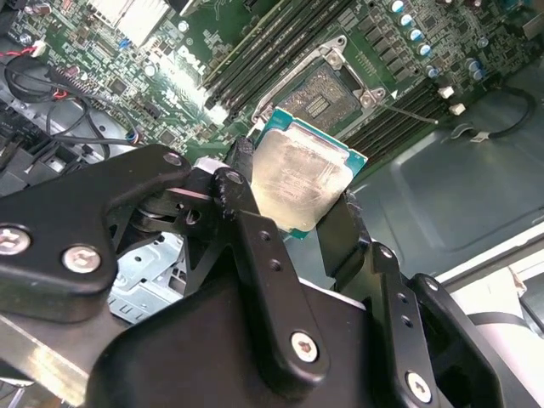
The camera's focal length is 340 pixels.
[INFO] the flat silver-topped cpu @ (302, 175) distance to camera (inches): 5.6
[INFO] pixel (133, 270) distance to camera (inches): 11.9
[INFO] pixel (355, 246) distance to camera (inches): 4.9
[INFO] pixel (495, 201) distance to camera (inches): 8.8
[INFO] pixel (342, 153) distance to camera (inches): 5.5
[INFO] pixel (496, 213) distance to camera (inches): 8.5
